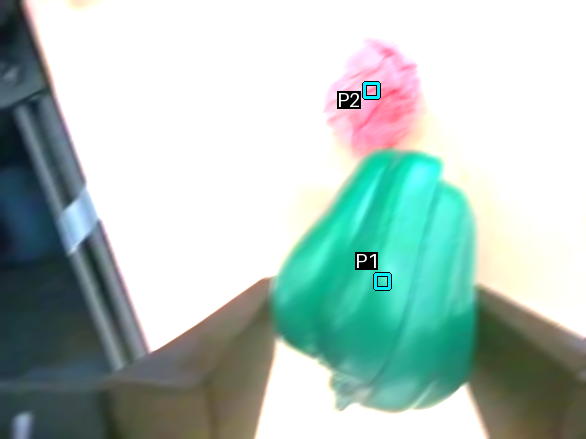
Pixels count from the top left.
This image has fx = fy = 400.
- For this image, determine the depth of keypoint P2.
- about 9.6 centimetres
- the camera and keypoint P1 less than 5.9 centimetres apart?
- nope
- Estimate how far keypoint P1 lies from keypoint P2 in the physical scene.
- about 4.8 centimetres
